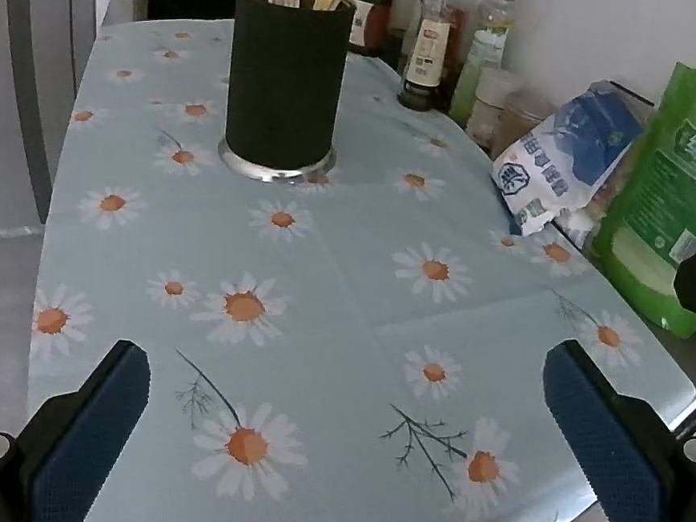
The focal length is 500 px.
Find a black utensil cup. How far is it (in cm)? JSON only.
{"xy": [287, 51], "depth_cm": 39.8}
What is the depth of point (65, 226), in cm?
35.7
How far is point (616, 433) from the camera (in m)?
0.076
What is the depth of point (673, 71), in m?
0.367
